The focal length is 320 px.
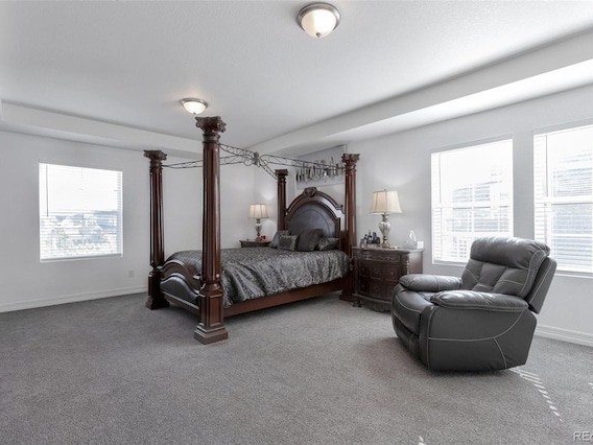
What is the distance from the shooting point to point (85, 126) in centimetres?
452

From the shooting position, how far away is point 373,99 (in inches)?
151

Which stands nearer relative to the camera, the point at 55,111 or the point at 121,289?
the point at 55,111

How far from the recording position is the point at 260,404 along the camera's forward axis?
2095 mm

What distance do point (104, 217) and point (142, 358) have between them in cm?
335

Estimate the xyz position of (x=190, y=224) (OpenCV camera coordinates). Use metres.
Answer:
(-2.04, 0.03, 6.23)

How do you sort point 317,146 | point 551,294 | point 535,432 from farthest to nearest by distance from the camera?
point 317,146 > point 551,294 > point 535,432

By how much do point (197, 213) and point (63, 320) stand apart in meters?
2.81

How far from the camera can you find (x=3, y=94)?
3655mm

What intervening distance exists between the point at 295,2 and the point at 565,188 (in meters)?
3.13

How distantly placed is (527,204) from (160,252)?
468cm

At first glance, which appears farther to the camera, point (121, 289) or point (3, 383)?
point (121, 289)

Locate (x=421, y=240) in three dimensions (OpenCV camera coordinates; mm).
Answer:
(1723, 252, 4327)

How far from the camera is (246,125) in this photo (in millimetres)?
4935

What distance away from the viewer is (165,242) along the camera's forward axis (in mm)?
5932

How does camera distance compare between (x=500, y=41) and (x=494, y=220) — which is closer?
(x=500, y=41)

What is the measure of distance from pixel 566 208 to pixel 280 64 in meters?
3.19

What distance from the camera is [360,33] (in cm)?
249

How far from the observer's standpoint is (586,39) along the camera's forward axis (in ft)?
8.07

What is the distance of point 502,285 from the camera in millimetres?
2523

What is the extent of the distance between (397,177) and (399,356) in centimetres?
268

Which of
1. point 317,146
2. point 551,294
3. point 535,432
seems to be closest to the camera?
point 535,432

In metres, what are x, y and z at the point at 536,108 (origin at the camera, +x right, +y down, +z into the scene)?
(2.55, -1.21, 3.29)
